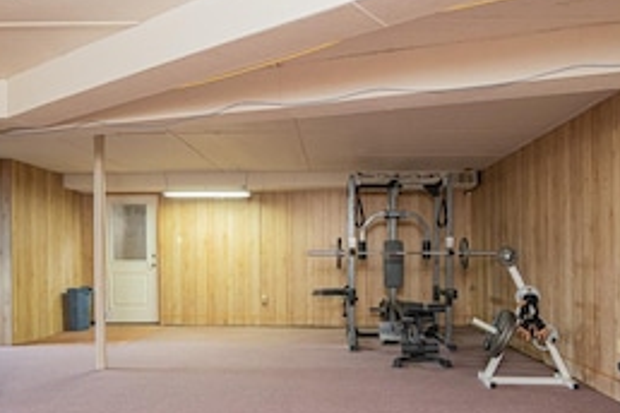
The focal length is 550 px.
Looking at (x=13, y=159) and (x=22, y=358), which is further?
(x=13, y=159)

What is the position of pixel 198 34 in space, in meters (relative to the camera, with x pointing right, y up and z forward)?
(-0.46, 0.70, 2.40)

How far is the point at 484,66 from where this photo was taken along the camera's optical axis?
2932 mm

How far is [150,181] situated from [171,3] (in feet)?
17.5

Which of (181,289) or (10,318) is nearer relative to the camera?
(10,318)

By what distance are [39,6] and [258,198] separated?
5708mm

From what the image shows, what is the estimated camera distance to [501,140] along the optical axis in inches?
213

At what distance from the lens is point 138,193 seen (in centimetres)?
816

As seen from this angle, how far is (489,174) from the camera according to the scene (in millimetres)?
6966

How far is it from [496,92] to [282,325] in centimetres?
560

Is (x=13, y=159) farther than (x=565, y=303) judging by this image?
Yes

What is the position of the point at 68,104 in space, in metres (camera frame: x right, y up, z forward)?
(-1.35, 0.55, 3.24)

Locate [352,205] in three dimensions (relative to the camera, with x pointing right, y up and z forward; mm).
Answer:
(519, -24, 6427)

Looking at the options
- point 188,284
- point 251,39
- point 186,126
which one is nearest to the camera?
point 251,39

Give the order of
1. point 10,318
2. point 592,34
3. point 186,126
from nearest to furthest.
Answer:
point 592,34 < point 186,126 < point 10,318

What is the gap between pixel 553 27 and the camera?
2743 mm

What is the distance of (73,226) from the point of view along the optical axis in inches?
314

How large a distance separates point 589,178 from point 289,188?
14.5 ft

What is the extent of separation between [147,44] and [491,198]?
524 cm

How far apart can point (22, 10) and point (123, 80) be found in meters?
0.49

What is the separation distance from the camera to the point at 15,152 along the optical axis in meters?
6.18

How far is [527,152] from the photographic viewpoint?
555 cm

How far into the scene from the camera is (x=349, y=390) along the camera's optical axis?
4.10 metres
